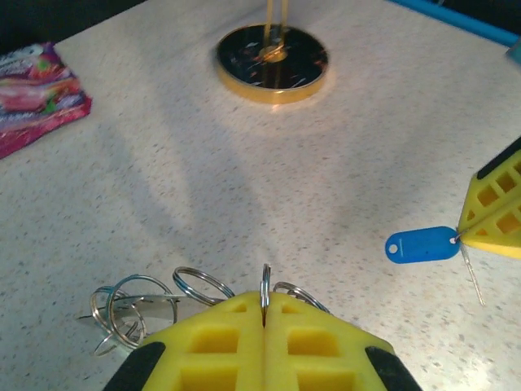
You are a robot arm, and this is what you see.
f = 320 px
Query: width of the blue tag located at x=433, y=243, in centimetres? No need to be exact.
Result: 2 centimetres
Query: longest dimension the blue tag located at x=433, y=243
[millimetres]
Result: 47 millimetres
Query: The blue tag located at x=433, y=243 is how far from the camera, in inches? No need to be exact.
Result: 8 inches
